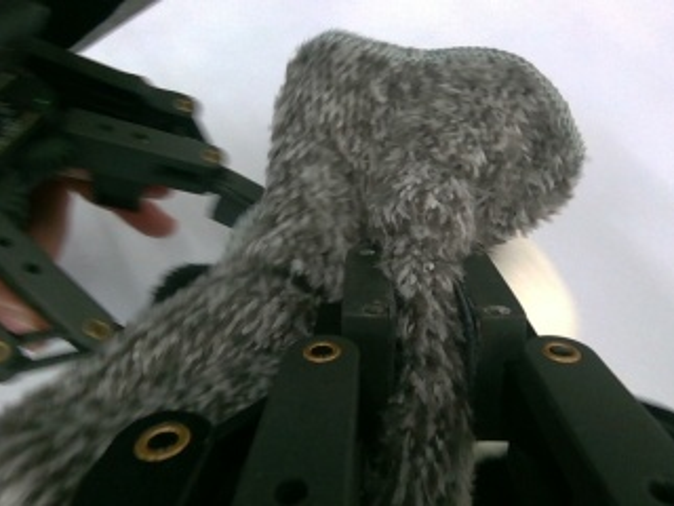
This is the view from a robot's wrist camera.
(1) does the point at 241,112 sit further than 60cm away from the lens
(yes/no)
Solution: no
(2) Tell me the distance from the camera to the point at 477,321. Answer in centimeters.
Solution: 7.6
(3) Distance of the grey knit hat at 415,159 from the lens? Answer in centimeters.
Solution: 10.2
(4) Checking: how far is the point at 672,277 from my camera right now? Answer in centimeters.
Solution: 19.5
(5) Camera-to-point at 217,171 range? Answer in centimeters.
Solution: 18.0
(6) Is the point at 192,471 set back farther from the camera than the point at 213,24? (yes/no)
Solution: no
